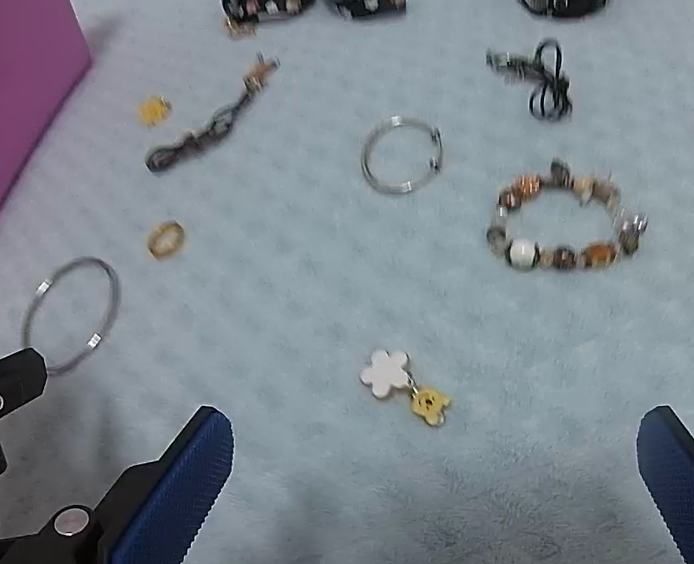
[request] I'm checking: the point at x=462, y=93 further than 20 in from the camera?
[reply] No.
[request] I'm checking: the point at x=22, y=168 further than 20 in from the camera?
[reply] No.
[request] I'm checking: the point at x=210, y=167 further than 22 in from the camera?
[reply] No.
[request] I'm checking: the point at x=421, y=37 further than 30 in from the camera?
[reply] No.
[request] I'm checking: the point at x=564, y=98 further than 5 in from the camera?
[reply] Yes.
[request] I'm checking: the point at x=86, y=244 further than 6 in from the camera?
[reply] Yes.
